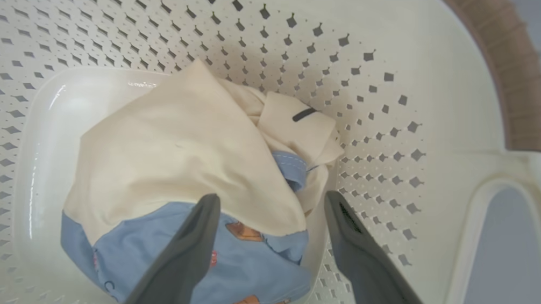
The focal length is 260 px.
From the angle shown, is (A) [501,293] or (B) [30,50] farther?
(A) [501,293]

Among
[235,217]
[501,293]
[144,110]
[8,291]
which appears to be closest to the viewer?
[235,217]

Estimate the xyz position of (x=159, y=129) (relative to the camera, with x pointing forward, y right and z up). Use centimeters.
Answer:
(14.5, -6.0, 1.2)

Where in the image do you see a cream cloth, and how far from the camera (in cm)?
(168, 138), 14.2 cm

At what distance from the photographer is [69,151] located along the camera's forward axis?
20.2cm

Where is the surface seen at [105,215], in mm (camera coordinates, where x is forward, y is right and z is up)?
(158, -97, -38)

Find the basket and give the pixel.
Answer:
(421,48)

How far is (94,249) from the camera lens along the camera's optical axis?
167 mm

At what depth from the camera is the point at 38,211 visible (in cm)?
20.0

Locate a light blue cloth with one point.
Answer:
[248,273]

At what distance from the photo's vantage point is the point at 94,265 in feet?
0.57

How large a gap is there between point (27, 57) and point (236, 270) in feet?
0.60

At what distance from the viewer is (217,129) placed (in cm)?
14.0

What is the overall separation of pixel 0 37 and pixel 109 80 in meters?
0.06

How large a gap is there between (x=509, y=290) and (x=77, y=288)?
0.36 metres

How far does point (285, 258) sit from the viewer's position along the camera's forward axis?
0.16 metres

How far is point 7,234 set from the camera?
18.8cm

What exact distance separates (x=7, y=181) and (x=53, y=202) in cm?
3.2

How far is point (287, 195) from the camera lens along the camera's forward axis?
0.14m

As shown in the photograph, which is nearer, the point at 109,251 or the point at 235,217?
the point at 235,217
